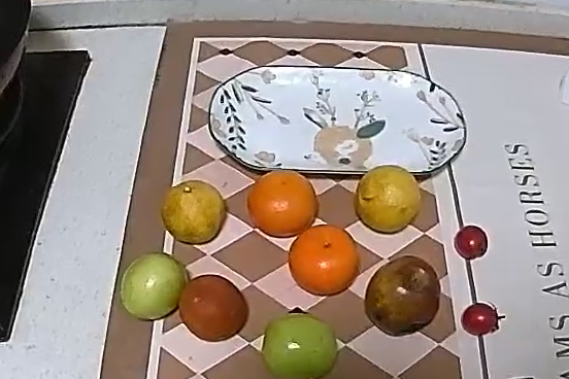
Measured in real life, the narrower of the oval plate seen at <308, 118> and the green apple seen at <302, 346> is the green apple.
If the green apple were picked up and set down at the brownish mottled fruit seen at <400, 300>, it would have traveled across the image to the right.
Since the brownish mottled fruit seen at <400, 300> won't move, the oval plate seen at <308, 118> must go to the right in the image to meet it.
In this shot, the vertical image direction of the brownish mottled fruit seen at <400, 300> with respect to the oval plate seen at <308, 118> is down.
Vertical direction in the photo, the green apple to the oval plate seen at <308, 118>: up.
